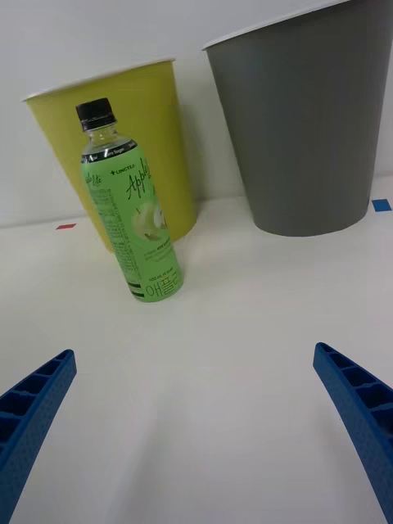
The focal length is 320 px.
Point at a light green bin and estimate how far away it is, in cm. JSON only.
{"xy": [160, 115], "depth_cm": 39.4}
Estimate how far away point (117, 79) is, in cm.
34.2
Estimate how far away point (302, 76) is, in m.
0.30
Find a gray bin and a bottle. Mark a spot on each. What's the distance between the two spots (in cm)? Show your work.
Gray bin: at (311, 124), depth ≈ 32.6 cm
Bottle: at (132, 222), depth ≈ 30.7 cm
Offset across the image ≈ 20.7 cm
Depth offset = 32.6 - 30.7 = 1.9 cm
Straight-line distance = √(offset across the image² + depth offset²) = √(20.7² + 1.9²) = 20.8 cm
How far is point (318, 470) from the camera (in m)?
0.18
